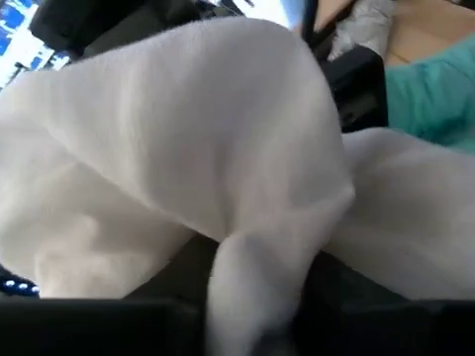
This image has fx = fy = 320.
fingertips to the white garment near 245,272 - 42 millimeters
